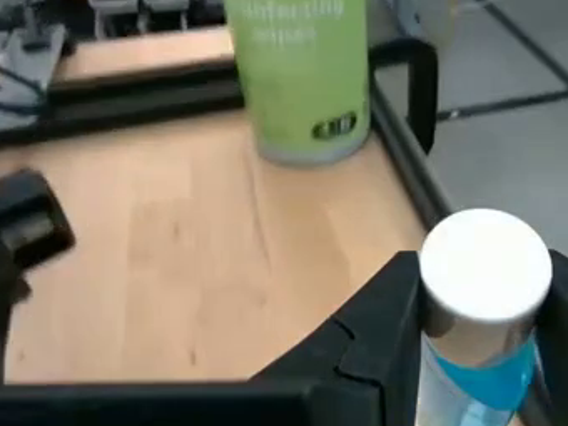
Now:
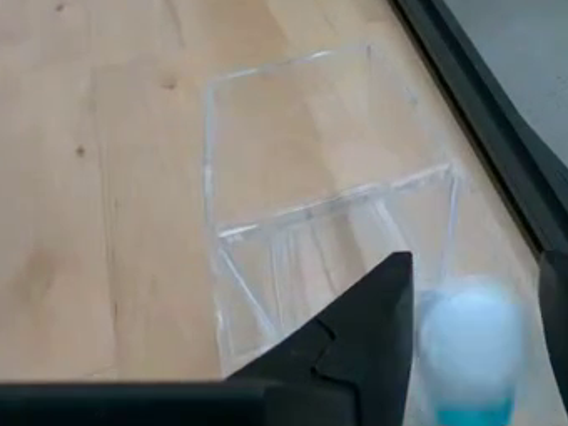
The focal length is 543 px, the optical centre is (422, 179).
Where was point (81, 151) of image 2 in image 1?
[193, 359]
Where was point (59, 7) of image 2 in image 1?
[177, 232]
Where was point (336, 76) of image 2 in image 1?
hidden
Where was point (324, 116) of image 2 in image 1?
hidden
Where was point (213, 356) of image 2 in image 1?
out of view
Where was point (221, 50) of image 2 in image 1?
[298, 274]
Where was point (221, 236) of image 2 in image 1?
out of view
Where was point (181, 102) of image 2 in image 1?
[268, 319]
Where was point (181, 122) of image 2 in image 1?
[268, 337]
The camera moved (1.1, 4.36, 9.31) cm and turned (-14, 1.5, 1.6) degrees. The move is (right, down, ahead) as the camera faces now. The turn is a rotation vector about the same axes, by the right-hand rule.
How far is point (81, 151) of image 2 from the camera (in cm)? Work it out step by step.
In image 1: (193, 359)
Lens distortion: small
With the camera's turn undone = (193, 359) rotated by (14, -1.5, -1.6) degrees = (191, 228)
Parallax in x = 191 - 81 = 110 px
Pixels from centre = 191 - 422 = -231 px
Depth = (focal length · move right - pixels from centre · move ahead) / parallax = (543 · 1.1 - (-231) · 9.31) / 110 = (597.3 - (-2150.61)) / 110 = 2747.91 / 110 = 25.0 cm
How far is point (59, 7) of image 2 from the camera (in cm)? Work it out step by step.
In image 1: (177, 232)
Lens distortion: small
With the camera's turn undone = (177, 232) rotated by (14, -1.5, -1.6) degrees = (158, 106)
Parallax in x = 158 - 59 = 99 px
Pixels from centre = 158 - 422 = -264 px
Depth = (focal length · move right - pixels from centre · move ahead) / parallax = (543 · 1.1 - (-264) · 9.31) / 99 = (597.3 - (-2457.84)) / 99 = 3055.14 / 99 = 30.9 cm
